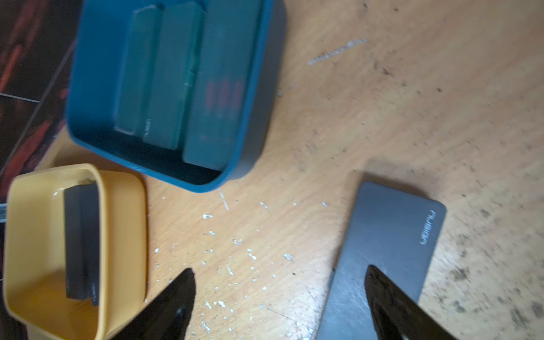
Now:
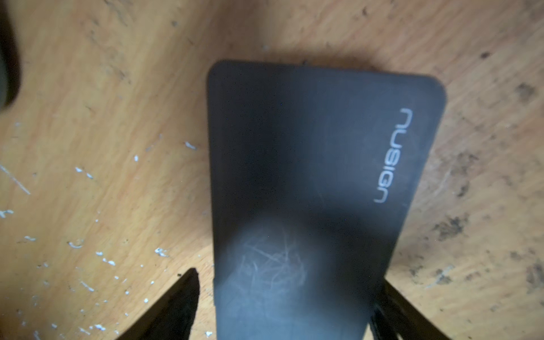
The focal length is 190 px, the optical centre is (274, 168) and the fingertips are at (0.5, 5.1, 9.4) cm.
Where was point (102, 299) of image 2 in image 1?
[235, 281]
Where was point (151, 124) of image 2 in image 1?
[309, 191]
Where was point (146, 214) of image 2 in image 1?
[288, 232]
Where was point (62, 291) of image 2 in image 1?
[210, 271]
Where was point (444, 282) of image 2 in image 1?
[461, 311]
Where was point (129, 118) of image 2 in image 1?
[299, 186]
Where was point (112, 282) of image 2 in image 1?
[247, 271]
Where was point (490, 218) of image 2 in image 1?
[481, 272]
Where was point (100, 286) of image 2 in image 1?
[238, 272]
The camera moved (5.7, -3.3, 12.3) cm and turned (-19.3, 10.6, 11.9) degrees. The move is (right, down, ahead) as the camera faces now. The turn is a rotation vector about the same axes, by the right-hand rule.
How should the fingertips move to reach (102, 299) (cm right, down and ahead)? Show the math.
Same point in image 1: (235, 281)
Lens distortion: small
With the camera's turn undone = (235, 281) rotated by (19.3, -10.6, -11.9) degrees = (221, 218)
Disparity in x = 221 - 102 = 119 px
Pixels from centre = 221 - 274 = -53 px
Depth = (focal length · move right - pixels from centre · move ahead) / disparity = (190 · 5.7 - (-53) · 12.3) / 119 = (1083 - (-651.9)) / 119 = 1734.9 / 119 = 14.6 cm
Right of the camera ≈ -13.3 cm
Down from the camera ≈ 9.4 cm
Offset = (right, down, depth) - fingertips = (-13.3, 9.4, 14.6) - (0.5, 5.1, 9.4) = (-13.8, 4.3, 5.2) cm
Between the fingers? no
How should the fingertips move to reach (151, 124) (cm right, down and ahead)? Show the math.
Same point in image 1: (309, 191)
Lens distortion: small
With the camera's turn undone = (309, 191) rotated by (19.3, -10.6, -11.9) degrees = (271, 123)
Disparity in x = 271 - 151 = 120 px
Pixels from centre = 271 - 274 = -3 px
Depth = (focal length · move right - pixels from centre · move ahead) / disparity = (190 · 5.7 - (-3) · 12.3) / 120 = (1083 - (-36.9)) / 120 = 1119.9 / 120 = 9.3 cm
Right of the camera ≈ -6.1 cm
Down from the camera ≈ -2.0 cm
Offset = (right, down, depth) - fingertips = (-6.1, -2.0, 9.3) - (0.5, 5.1, 9.4) = (-6.6, -7.1, -0.1) cm
Between the fingers? no
